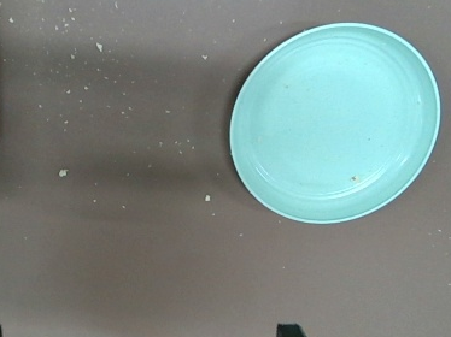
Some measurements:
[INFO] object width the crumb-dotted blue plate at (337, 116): 0.20 m
